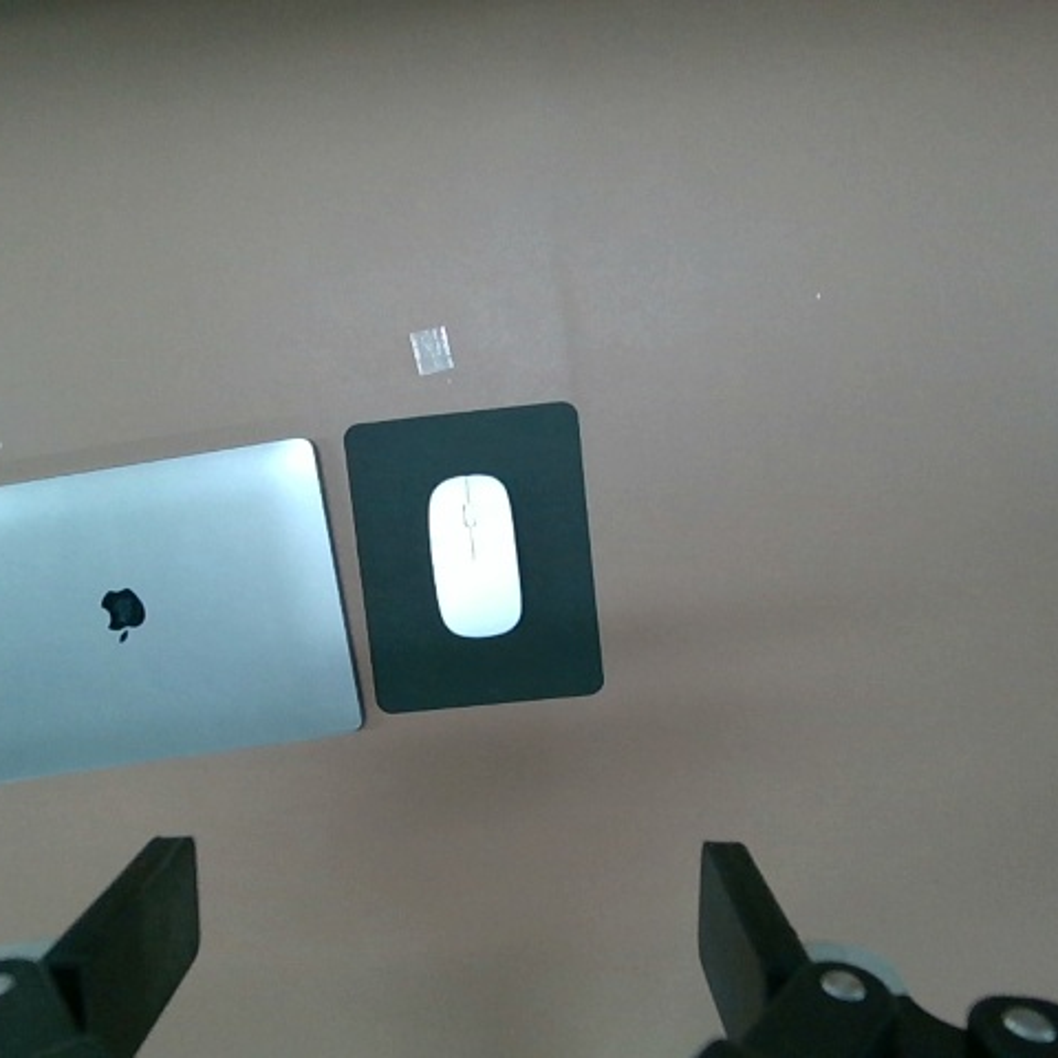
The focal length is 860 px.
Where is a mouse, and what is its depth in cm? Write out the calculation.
Position in the image: (470, 508)
Edge pixels: (465, 477), (483, 637)
Apparent size = sqrt((483 - 465)^2 + (637 - 477)^2) = 161 px
Physical size ≈ 11.3 cm
Distance from the camera = focal length * physical size / apparent size = 860 * 11.3 / 161 = 60.4 cm
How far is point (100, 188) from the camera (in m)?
0.578
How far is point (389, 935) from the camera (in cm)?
63.2
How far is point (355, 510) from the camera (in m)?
0.597
